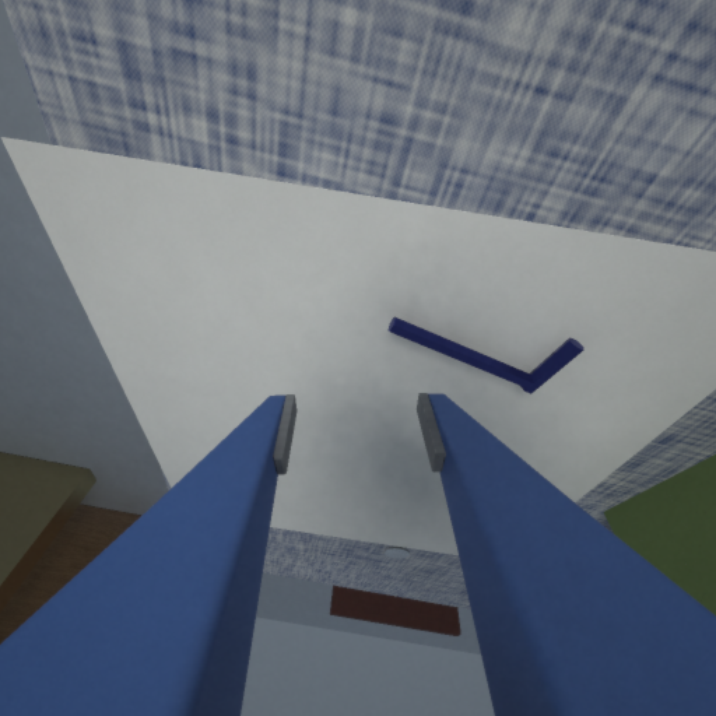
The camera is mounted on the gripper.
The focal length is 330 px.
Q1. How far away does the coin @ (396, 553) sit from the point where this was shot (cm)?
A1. From where the picture was taken, the coin @ (396, 553) is about 31.6 centimeters away.

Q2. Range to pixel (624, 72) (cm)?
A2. Pixel (624, 72) sits 9.2 centimeters from the camera.

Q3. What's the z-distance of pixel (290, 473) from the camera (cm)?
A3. The camera depth at pixel (290, 473) is 24.0 centimeters.

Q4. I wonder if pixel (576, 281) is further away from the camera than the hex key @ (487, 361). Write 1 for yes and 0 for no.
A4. 0

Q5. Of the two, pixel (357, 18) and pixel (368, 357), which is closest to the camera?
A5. In the comparison between pixel (357, 18) and pixel (368, 357), the closer to the camera is pixel (357, 18).

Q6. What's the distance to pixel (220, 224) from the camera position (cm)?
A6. The z-distance from the camera to pixel (220, 224) is 12.6 centimeters.

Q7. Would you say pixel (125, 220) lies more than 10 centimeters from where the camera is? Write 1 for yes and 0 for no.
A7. 1

